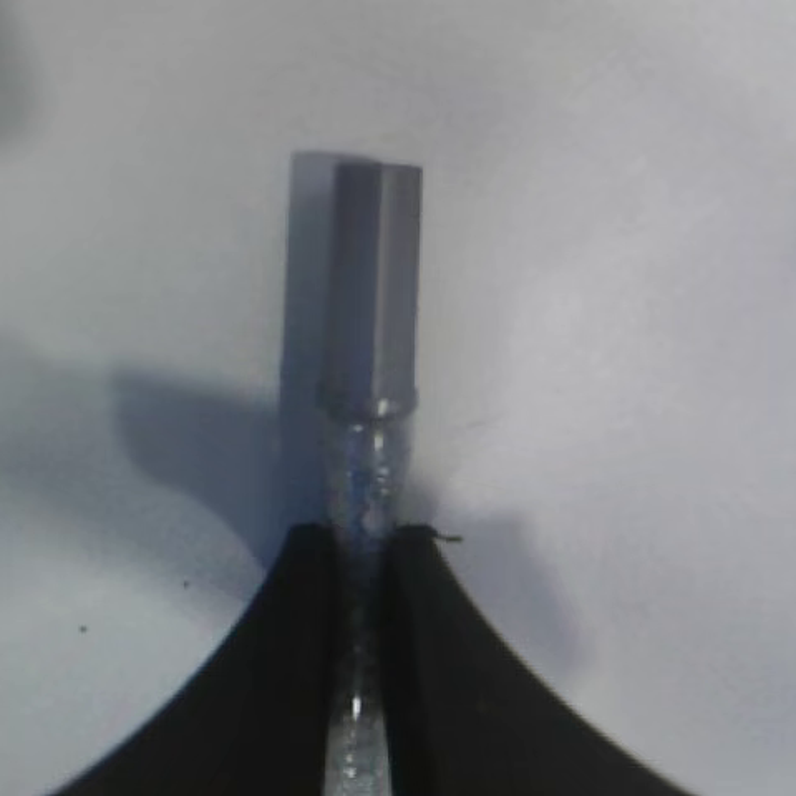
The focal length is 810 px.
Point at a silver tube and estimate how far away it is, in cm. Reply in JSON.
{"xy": [367, 393], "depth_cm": 11.1}
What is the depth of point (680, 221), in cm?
11.9
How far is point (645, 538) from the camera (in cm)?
12.8
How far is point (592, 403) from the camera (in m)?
0.122
